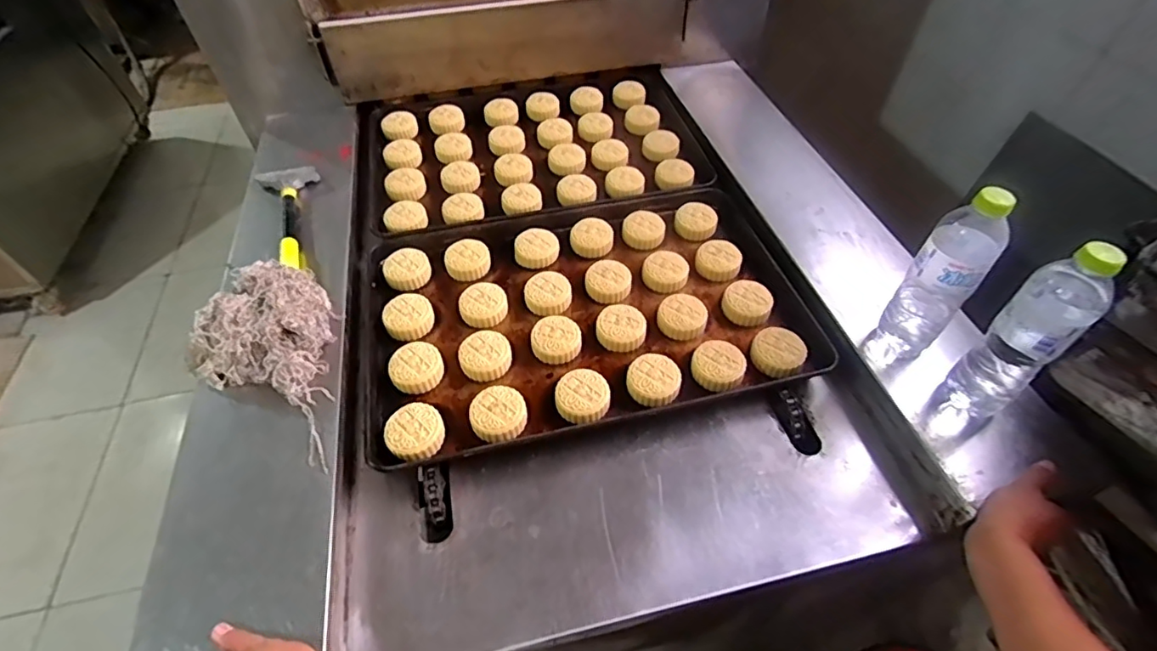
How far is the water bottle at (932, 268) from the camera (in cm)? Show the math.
Edges: (1005, 189), (874, 369)
Physical span ≈ 25.5 cm
Span in pixels = √((1005 − 874)² + (369 − 189)²) = 223 px
Focal length ≈ 540 px
Distance = focal length × physical span / span in pixels = 540 × 25.5 / 223 = 61.7 cm
